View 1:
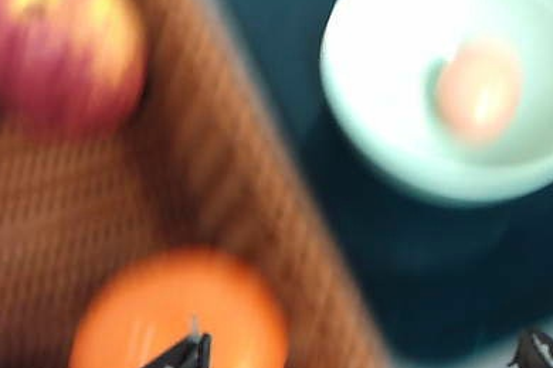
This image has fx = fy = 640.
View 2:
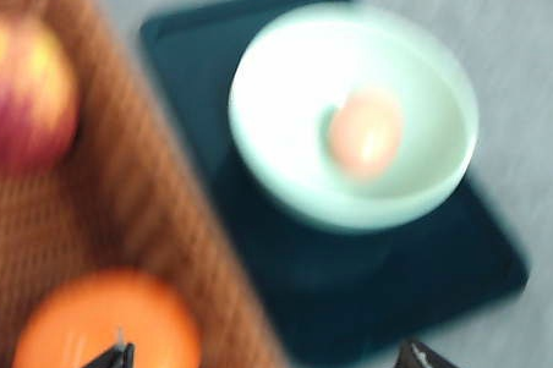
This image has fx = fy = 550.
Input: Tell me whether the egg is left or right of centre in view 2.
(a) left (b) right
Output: (b)
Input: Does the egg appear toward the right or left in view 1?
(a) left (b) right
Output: (b)
